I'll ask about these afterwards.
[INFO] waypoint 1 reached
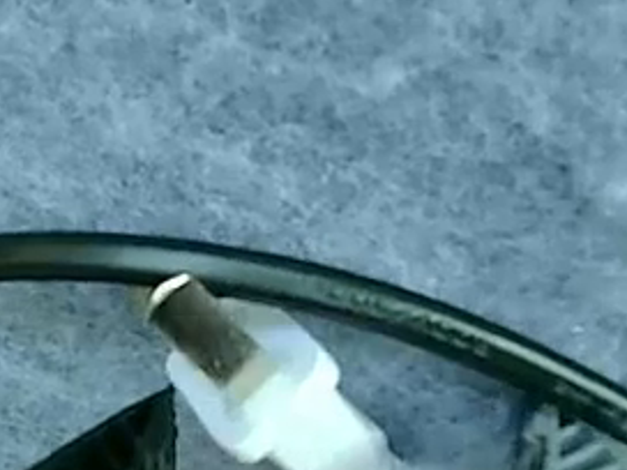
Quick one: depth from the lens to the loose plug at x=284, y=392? Approximately 122 millimetres.
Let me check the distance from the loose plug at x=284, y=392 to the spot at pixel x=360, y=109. Close to 34 millimetres.
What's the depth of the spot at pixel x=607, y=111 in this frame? The depth is 110 millimetres.
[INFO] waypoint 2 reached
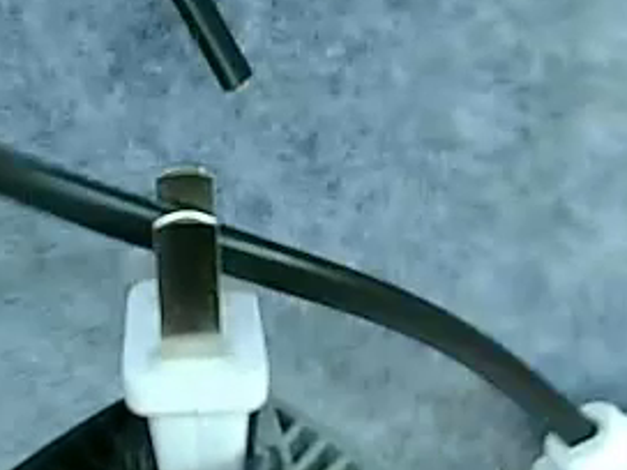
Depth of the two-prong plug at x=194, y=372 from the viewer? I'd estimate 117 millimetres.
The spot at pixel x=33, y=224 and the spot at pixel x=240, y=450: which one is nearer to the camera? The spot at pixel x=240, y=450 is the nearer one.
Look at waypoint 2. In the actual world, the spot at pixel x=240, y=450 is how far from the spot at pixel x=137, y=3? About 63 millimetres, straight-line.
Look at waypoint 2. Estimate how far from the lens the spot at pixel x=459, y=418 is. I'd estimate 170 millimetres.
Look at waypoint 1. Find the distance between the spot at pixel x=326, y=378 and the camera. Somewhere near 124 millimetres.
